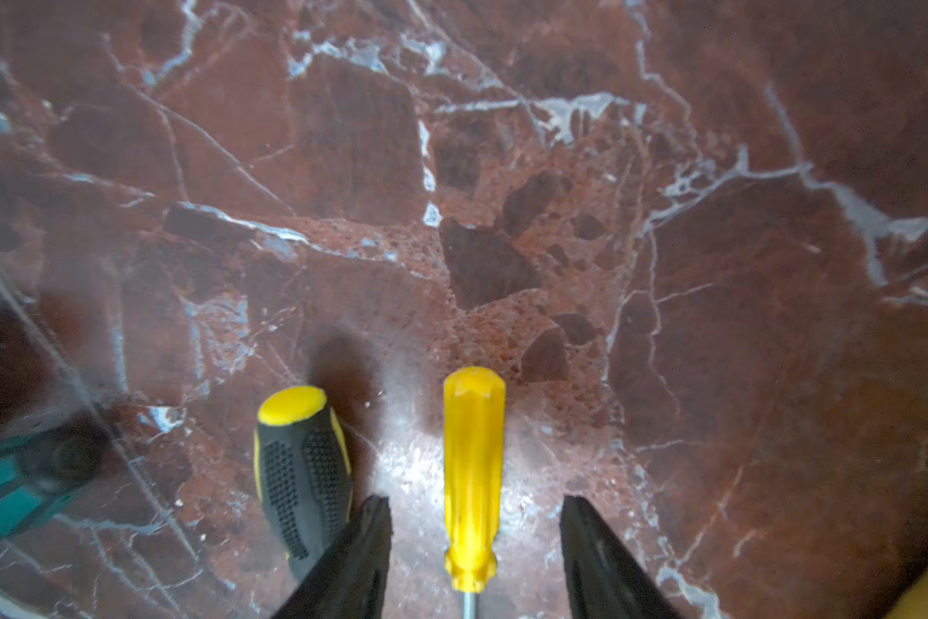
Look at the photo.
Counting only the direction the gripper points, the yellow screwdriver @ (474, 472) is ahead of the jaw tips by 0.6 cm.
